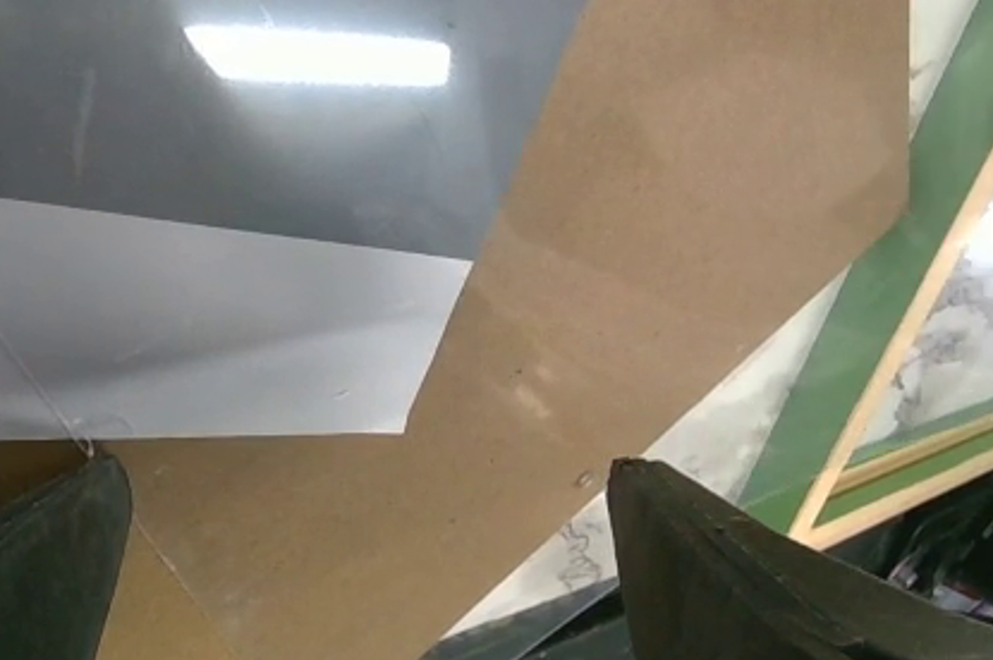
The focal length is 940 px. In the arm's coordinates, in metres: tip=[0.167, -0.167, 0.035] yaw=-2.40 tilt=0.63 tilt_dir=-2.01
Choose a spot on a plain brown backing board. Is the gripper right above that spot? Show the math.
Plain brown backing board: at (711, 163)
Where the gripper would land: (301, 405)
Gap right in the picture: about 0.098 m
Gap up in the picture: about 0.021 m
Picture right, in the arm's axes = (cos(yaw), sin(yaw)) = (cos(-2.40), sin(-2.40)) = (-0.737, -0.675)
Picture up, in the arm's axes = (-sin(yaw), cos(yaw)) = (0.675, -0.737)
Move = gap right * picture right + gap up * picture up = 0.098 * (-0.737, -0.675) + 0.021 * (0.675, -0.737) = (-0.058, -0.082) m
Goal = tip + move = (0.167, -0.167) + (-0.058, -0.082) = (0.109, -0.249) m
Distance to move = sqrt((-0.058)^2 + (-0.082)^2) = 0.100 m
Lined up (within 0.02 m)? 0.100 >= 0.02, so no
